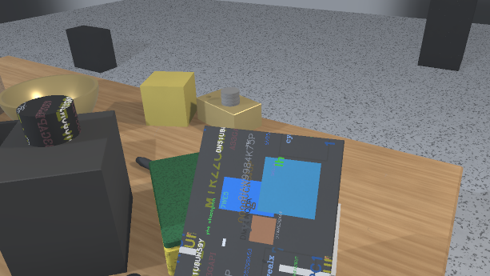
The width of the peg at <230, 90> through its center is 2 centimetres.
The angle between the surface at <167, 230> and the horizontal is 1 deg.
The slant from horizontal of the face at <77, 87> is 69 deg.
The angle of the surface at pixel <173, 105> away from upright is 0 deg.
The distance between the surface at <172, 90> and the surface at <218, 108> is 5 centimetres.
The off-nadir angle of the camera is 61 deg.
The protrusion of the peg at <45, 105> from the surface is 2 centimetres.
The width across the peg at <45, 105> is 3 centimetres.
